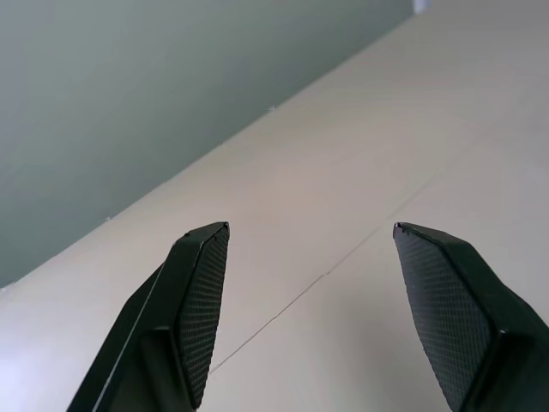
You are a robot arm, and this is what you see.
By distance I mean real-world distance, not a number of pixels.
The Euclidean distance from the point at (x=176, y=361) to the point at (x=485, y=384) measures 5.7 cm.
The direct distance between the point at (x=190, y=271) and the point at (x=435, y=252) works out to 5.4 cm.
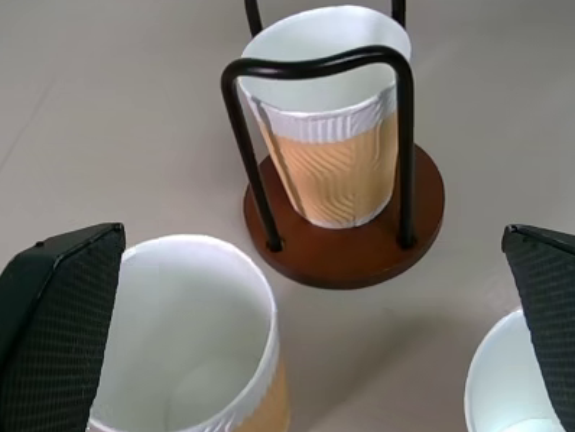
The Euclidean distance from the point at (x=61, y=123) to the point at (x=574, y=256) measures 37.1 cm.
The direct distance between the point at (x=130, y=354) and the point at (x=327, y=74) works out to 12.6 cm.
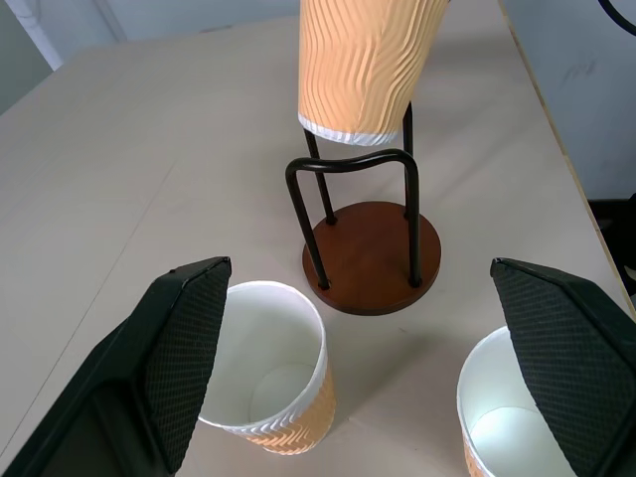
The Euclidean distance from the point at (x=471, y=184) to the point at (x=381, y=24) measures 19.8 cm.
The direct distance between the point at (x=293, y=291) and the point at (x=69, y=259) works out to 29.2 cm.
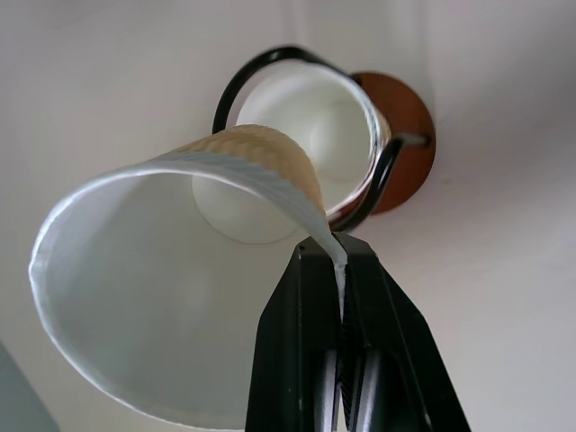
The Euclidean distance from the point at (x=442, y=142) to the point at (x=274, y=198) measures 20.8 cm.
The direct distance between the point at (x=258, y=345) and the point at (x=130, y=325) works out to 5.9 cm.
